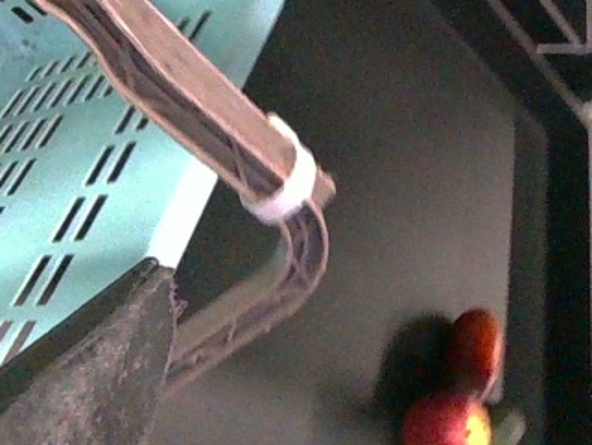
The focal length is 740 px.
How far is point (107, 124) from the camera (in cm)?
35.2
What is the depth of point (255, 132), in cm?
18.9
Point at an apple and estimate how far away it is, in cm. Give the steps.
Position in the image: (445, 427)
Edges: (402, 434), (489, 434)
Apparent span = 489 - 402 = 87 px
Real span ~ 8.0 cm
Depth = focal length * real span / apparent span = 740 * 8.0 / 87 = 68.0 cm
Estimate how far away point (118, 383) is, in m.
0.084
